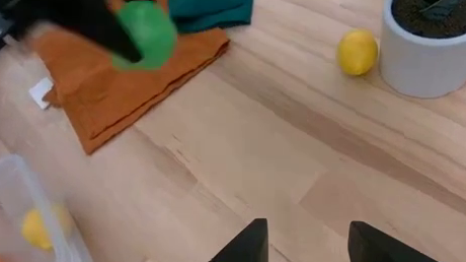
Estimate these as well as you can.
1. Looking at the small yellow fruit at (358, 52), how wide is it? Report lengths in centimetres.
About 4cm
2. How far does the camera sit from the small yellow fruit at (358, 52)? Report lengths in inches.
About 13in
